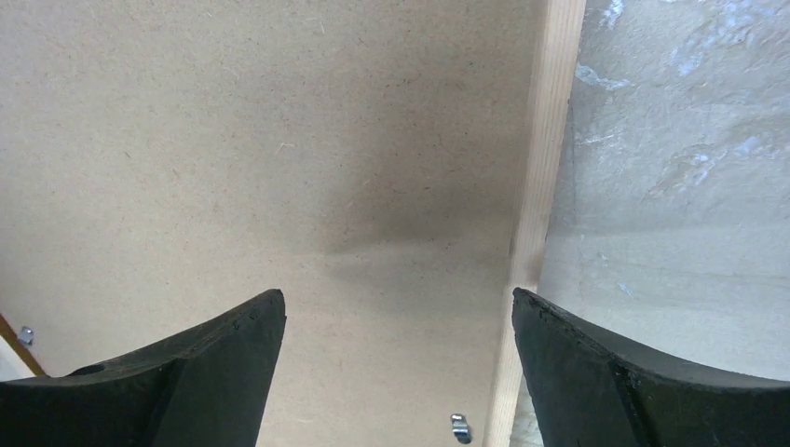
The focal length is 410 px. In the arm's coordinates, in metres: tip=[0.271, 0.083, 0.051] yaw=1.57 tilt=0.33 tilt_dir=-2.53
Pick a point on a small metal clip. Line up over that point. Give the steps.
Small metal clip: pixel (465, 428)
Going straight down, the gripper lands at: (411, 254)
Gap right in the picture: about 0.032 m
Gap up in the picture: about -0.111 m
Picture right, in the arm's axes = (cos(yaw), sin(yaw)) = (cos(1.57), sin(1.57)) = (0.001, 1.000)
Picture up, in the arm's axes = (-sin(yaw), cos(yaw)) = (-1.000, 0.001)
Move = gap right * picture right + gap up * picture up = 0.032 * (0.001, 1.000) + (-0.111) * (-1.000, 0.001) = (0.111, 0.032) m
Target = tip + move = (0.271, 0.083) + (0.111, 0.032) = (0.382, 0.115) m
Length of the move = sqrt(0.111^2 + 0.032^2) = 0.116 m
Already lined up (within 0.02 m)? 0.116 >= 0.02, so no
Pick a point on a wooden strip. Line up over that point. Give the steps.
Wooden strip: pixel (561, 27)
Going straight down, the gripper lands at: (411, 254)
Gap right in the picture: about 0.045 m
Gap up in the picture: about 0.088 m
Picture right, in the arm's axes = (cos(yaw), sin(yaw)) = (cos(1.57), sin(1.57)) = (0.001, 1.000)
Picture up, in the arm's axes = (-sin(yaw), cos(yaw)) = (-1.000, 0.001)
Move = gap right * picture right + gap up * picture up = 0.045 * (0.001, 1.000) + 0.088 * (-1.000, 0.001) = (-0.088, 0.045) m
Target = tip + move = (0.271, 0.083) + (-0.088, 0.045) = (0.183, 0.128) m
Length of the move = sqrt((-0.088)^2 + 0.045^2) = 0.099 m
Already lined up (within 0.02 m)? 0.099 >= 0.02, so no
